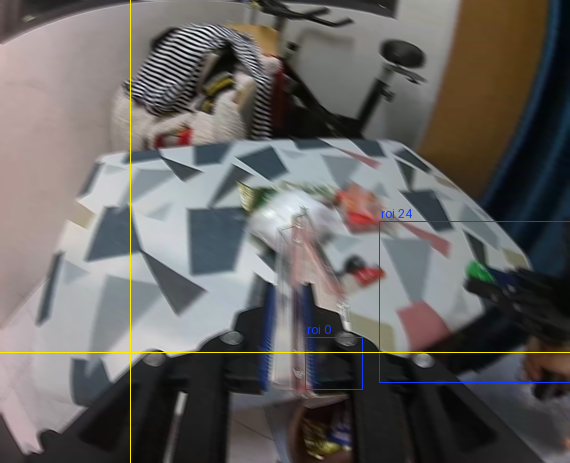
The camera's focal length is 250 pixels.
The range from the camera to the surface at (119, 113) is 74 cm.
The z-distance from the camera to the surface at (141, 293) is 31 cm.
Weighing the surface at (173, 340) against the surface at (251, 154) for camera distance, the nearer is the surface at (173, 340).
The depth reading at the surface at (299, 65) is 129 cm.
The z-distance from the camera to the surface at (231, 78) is 73 cm.
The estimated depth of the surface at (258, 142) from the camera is 65 cm.
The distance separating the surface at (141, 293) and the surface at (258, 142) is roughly 49 cm.
